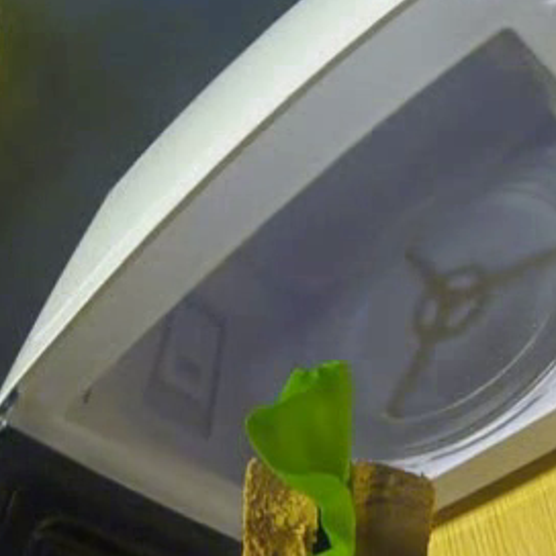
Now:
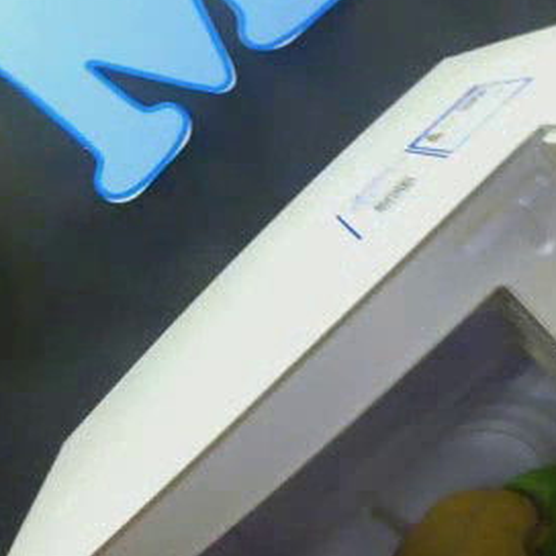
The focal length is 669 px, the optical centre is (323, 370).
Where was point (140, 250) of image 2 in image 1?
[187, 20]
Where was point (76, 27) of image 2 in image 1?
out of view
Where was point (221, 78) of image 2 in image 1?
out of view
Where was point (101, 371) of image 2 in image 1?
[149, 141]
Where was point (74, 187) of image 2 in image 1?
out of view
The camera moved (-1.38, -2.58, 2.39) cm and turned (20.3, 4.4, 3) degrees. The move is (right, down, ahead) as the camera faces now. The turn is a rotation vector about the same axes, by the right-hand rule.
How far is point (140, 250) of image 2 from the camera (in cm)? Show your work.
Match in image 1: (187, 20)
Lens distortion: too large to triangulate
Estimated depth: about 60.8 cm
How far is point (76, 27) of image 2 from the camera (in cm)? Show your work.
Match in image 1: out of view, so can't triangulate
Estimated depth: about 52.4 cm
